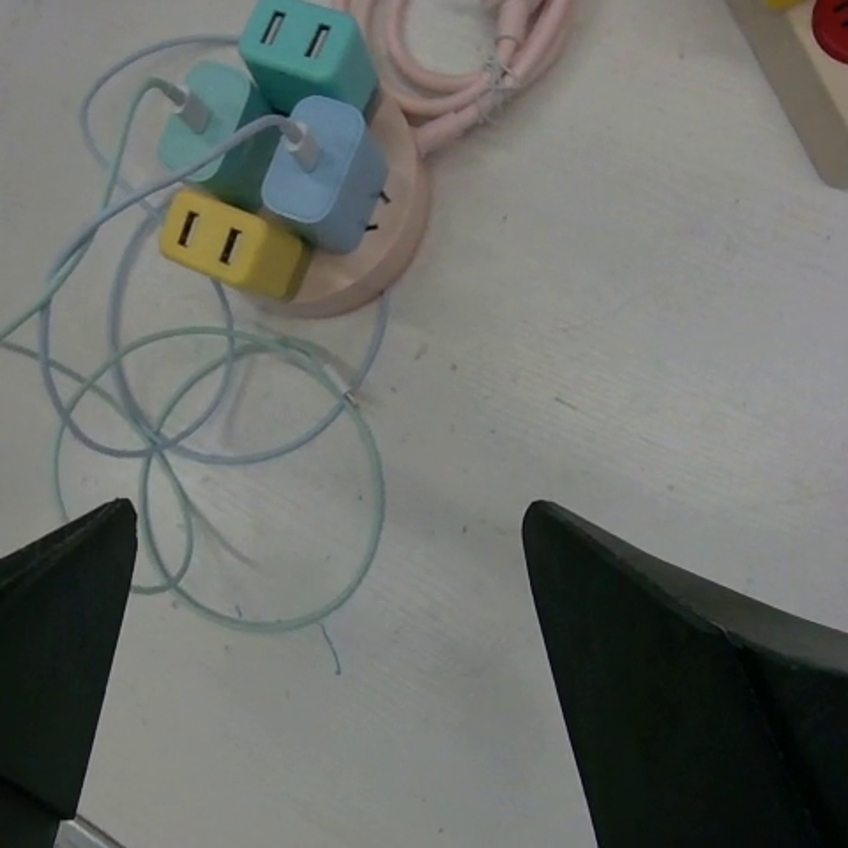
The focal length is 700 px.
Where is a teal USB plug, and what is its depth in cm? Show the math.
Position in the image: (304, 48)
Endpoints: (242, 56), (370, 56)
Span in pixels = 370 − 242 = 128 px
True span ≈ 4.4 cm
Depth = focal length × true span / span in pixels = 700 × 4.4 / 128 = 24.1 cm
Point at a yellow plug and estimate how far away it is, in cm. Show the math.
Position in the image: (209, 237)
Endpoints: (166, 218), (301, 275)
Span in pixels = √((301 − 166)² + (275 − 218)²) = 147 px
True span ≈ 5.4 cm
Depth = focal length × true span / span in pixels = 700 × 5.4 / 147 = 25.7 cm
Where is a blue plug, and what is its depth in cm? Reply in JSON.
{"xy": [327, 202], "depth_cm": 23.4}
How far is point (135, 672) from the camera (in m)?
0.325
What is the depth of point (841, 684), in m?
0.056
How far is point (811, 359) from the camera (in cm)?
26.2
